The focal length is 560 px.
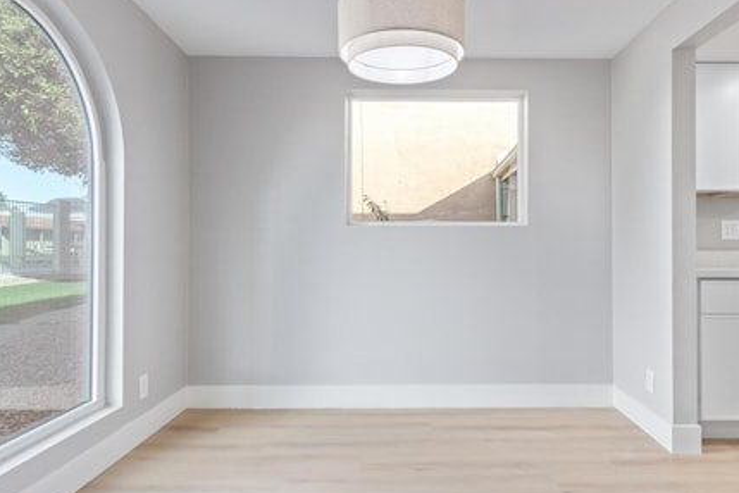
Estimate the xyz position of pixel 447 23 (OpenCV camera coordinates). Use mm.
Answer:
(283, -803, 2019)

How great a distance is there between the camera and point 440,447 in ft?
10.2

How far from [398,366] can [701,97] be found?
2.68m

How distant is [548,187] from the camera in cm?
389

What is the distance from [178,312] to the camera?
3810 millimetres

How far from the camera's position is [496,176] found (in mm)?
4038

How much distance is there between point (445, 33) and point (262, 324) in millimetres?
2539

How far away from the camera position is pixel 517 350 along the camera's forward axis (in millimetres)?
3862

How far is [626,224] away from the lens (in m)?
3.60

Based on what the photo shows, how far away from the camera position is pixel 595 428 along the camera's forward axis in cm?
337

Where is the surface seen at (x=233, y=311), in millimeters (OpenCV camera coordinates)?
(-930, 448, 3967)

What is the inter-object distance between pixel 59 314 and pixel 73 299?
12 cm

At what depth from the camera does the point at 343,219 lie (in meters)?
3.95

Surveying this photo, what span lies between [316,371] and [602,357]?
78.8 inches

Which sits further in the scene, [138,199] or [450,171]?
[450,171]

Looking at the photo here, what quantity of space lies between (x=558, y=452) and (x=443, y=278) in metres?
1.38

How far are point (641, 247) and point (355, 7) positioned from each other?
232 centimetres

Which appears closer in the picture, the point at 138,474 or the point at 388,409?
the point at 138,474

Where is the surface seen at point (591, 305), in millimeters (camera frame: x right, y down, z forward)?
(1565, 418, 3851)

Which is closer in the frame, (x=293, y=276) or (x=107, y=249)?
(x=107, y=249)

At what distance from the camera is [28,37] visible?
2.51m
